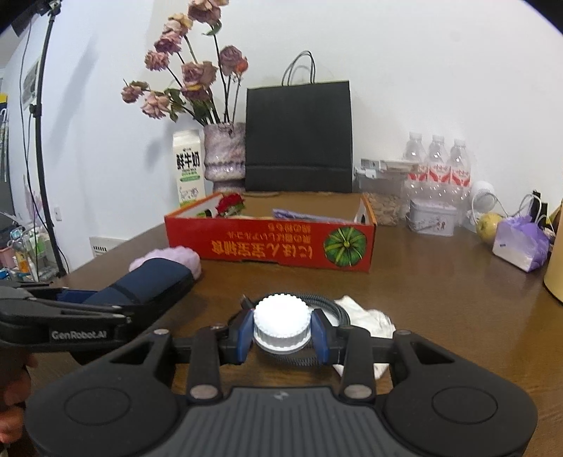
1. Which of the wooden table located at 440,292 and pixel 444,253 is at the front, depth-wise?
wooden table located at 440,292
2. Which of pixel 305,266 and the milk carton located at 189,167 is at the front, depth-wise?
pixel 305,266
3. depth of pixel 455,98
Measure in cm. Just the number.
47.3
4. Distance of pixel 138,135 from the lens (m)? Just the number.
0.781
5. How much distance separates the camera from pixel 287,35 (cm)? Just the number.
53.2
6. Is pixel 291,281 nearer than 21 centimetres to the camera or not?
no
